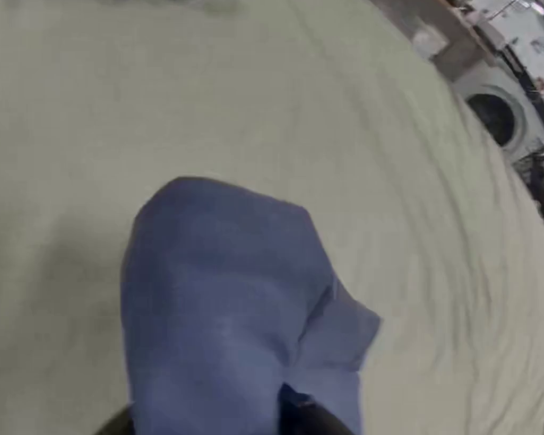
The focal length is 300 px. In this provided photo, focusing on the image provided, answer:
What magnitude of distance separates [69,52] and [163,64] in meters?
0.092

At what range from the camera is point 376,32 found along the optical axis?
622 mm

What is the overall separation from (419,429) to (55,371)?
15.16 inches

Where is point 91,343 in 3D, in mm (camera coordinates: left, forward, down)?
(106, 147, 75)

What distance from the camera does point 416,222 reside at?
0.384m

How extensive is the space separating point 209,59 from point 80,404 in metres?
0.328

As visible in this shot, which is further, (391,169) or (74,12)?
(391,169)

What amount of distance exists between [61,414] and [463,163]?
2.454 ft

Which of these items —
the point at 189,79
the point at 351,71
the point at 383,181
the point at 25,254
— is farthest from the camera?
the point at 351,71

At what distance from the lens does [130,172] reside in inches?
7.98

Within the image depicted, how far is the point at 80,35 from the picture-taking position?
222 millimetres

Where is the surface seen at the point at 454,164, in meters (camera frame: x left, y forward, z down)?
(-0.369, 0.542, -0.112)

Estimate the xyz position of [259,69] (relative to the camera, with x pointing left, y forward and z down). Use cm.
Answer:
(1.0, 32.6, -17.1)

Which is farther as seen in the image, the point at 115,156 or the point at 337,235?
the point at 337,235

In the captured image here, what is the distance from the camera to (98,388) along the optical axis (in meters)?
0.138

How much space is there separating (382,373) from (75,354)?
28.3 centimetres

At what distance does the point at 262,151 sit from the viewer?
0.283m

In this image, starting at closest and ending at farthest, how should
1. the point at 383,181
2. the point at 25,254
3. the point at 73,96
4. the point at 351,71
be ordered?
the point at 25,254, the point at 73,96, the point at 383,181, the point at 351,71

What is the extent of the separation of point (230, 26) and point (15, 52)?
0.820 ft

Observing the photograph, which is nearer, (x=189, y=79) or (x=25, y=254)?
(x=25, y=254)

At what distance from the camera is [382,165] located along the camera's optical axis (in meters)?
0.382

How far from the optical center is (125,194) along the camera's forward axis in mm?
195

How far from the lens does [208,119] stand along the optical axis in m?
0.261
